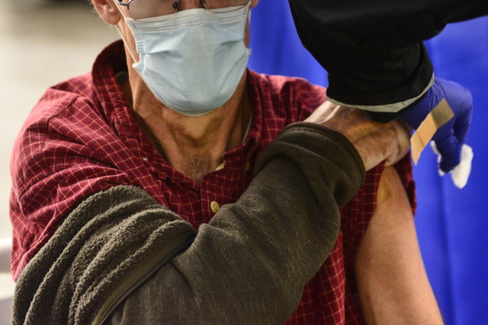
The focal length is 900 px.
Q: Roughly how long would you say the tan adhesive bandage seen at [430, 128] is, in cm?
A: 7.5
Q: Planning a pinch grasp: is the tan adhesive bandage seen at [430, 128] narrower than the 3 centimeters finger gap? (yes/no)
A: yes
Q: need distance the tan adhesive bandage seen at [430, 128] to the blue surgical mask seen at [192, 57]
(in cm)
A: 28.9
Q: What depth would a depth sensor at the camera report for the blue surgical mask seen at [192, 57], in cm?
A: 101.7
